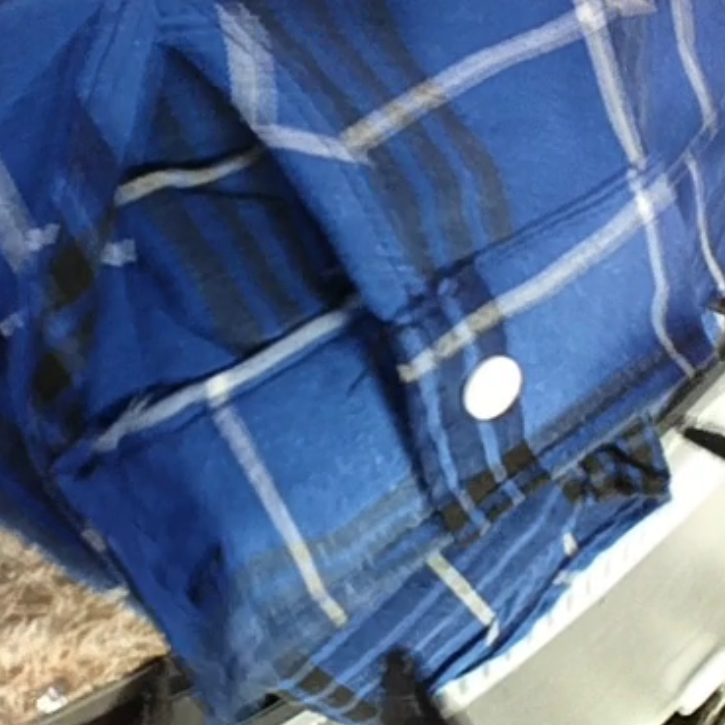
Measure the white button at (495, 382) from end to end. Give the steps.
Real span ≈ 1.3 cm
Endpoints: (474, 415), (511, 360)
Span in the image = √((511 − 474)² + (415 − 360)²) = 66 px
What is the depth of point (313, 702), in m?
0.14
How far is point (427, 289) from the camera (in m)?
0.11
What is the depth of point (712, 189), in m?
0.17
